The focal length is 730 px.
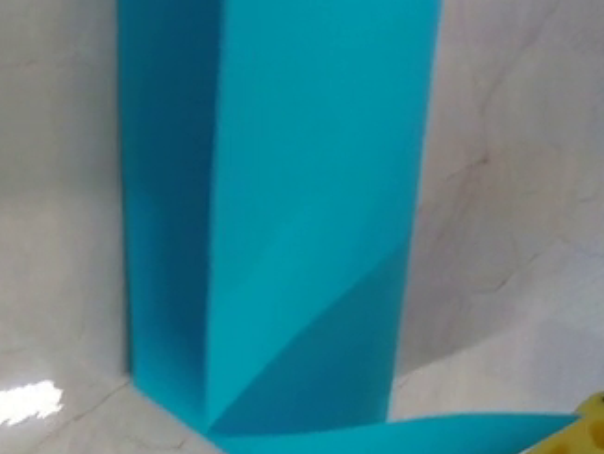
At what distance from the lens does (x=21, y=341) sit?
0.371ft

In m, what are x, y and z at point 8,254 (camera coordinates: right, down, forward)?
(-0.046, 0.004, 0.108)

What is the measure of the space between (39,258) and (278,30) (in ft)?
0.20

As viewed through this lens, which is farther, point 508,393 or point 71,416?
point 508,393

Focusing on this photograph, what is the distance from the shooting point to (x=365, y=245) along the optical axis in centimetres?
17.9

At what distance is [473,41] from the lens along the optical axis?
20.6 cm

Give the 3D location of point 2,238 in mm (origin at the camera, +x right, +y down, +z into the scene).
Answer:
(-46, 2, 106)

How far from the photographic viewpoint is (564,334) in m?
0.33

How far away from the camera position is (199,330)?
14.4 centimetres

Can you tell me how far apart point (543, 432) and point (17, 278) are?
146 mm

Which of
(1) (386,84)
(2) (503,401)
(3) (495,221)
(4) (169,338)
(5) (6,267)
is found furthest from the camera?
(2) (503,401)

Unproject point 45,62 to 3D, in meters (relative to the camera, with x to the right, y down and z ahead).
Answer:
(-0.038, -0.025, 0.106)

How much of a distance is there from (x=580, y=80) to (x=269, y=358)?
0.17 meters

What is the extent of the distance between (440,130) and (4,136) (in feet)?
0.42

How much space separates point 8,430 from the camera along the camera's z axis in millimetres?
115

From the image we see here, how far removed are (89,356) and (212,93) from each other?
0.174 feet

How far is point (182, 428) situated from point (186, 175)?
55 millimetres

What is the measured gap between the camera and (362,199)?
172mm

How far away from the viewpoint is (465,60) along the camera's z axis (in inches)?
8.12

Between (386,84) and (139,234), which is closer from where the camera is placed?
(139,234)

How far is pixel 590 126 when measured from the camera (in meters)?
0.29

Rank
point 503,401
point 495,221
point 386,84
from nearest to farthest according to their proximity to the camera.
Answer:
point 386,84 < point 495,221 < point 503,401

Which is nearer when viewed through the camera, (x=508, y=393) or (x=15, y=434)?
(x=15, y=434)
